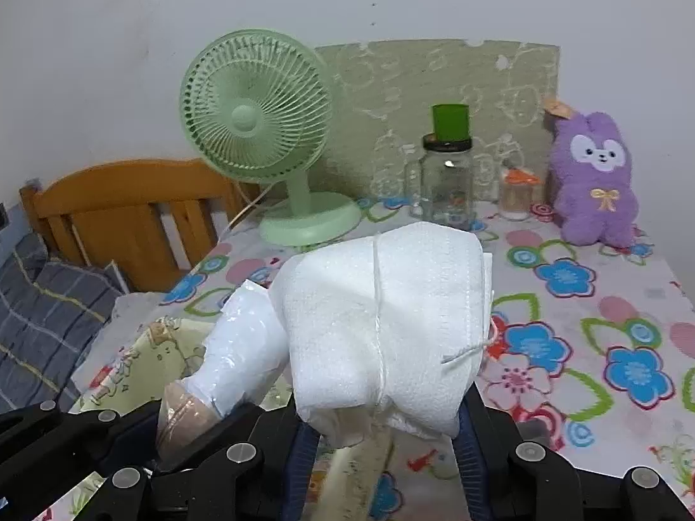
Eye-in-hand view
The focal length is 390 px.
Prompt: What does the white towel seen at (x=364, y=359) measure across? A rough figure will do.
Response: ~6 centimetres

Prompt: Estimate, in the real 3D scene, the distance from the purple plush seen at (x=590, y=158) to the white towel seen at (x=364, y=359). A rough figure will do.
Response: ~55 centimetres

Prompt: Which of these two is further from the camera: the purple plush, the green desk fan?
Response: the purple plush

